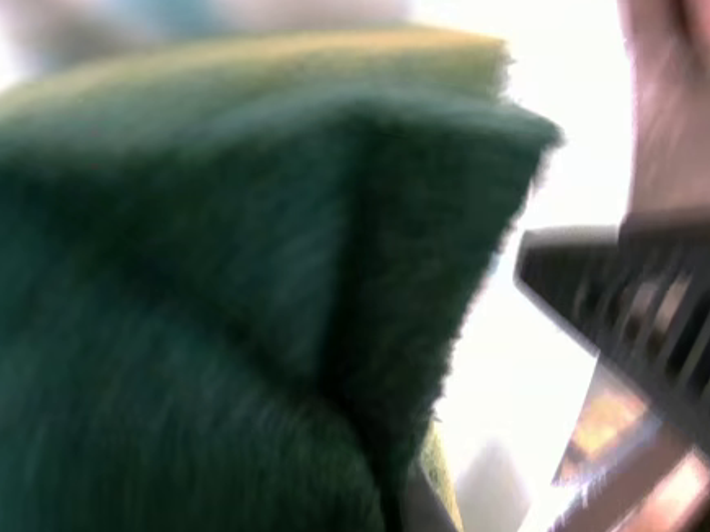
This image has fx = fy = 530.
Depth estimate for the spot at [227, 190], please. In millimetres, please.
74 mm.
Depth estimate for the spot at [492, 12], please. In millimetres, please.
101 mm.
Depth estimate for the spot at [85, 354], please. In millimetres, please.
72 mm.
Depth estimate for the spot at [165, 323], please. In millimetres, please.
76 mm.
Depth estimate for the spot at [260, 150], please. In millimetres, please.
74 mm.
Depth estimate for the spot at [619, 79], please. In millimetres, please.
135 mm.
